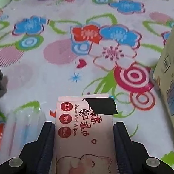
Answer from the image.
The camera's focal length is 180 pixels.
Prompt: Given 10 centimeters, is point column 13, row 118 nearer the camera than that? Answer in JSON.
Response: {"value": false}

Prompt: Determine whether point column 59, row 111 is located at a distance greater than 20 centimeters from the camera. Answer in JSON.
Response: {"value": false}

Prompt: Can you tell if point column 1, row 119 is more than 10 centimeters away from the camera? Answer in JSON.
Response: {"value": true}

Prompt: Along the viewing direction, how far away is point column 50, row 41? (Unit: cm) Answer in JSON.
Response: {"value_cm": 29.3}

